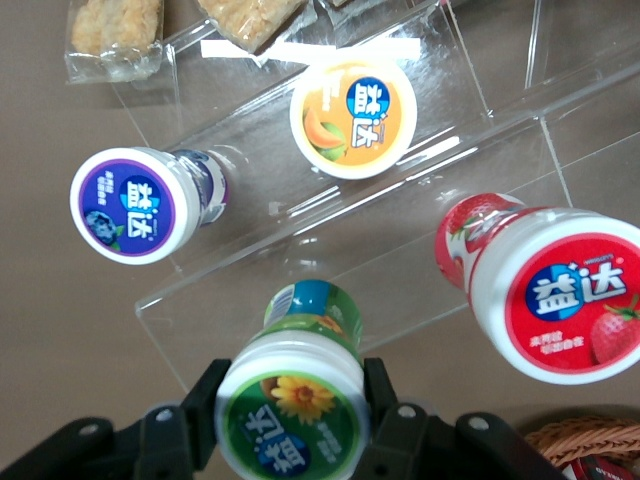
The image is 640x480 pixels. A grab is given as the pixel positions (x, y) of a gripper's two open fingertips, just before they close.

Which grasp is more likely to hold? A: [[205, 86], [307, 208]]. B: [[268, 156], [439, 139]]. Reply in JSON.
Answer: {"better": "B", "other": "misses"}

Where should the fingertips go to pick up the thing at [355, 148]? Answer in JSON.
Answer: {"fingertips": [[279, 91], [422, 148]]}

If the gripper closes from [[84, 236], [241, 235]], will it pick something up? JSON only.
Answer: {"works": true}

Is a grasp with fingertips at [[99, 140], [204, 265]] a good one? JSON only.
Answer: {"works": true}

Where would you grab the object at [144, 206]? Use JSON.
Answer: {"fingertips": [[131, 128], [180, 267]]}

